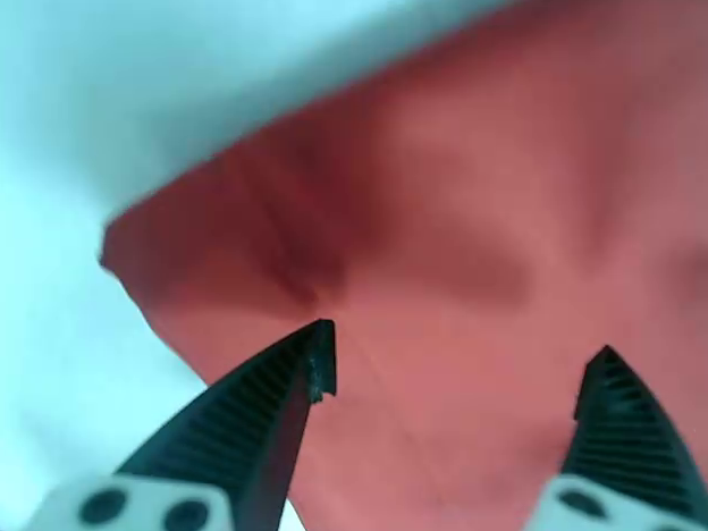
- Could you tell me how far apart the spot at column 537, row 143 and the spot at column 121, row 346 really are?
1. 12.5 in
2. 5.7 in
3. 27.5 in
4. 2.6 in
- 2.
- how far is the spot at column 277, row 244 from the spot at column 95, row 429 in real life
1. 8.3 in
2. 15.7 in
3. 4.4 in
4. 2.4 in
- 3.
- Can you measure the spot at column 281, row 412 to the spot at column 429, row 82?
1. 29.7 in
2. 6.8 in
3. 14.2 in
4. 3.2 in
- 4.
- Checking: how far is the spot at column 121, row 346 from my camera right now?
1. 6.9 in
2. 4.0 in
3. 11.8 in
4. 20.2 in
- 1.
